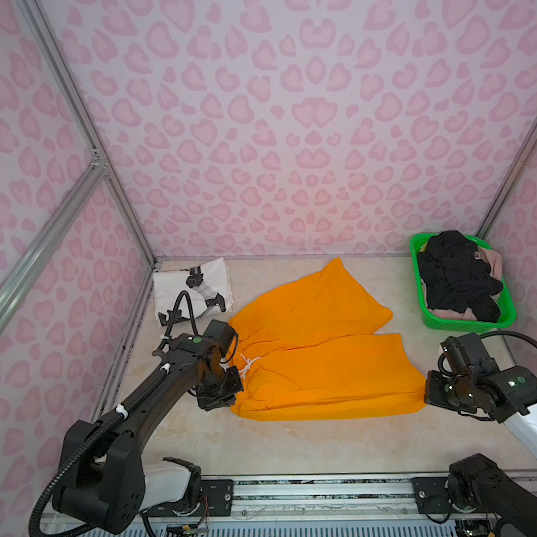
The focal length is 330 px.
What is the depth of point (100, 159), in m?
0.927
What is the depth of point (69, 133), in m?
0.842
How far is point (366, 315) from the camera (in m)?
1.052
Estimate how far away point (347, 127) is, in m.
0.920
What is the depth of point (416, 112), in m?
0.891
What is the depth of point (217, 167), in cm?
100.2
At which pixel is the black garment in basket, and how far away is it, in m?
(456, 280), 1.020 m
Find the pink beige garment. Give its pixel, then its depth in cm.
(494, 259), 105.5 cm
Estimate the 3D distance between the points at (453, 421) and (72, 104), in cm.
123.8
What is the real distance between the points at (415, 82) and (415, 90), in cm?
2.0
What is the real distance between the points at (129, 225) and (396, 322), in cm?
93.1
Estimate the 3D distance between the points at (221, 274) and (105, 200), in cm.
40.8
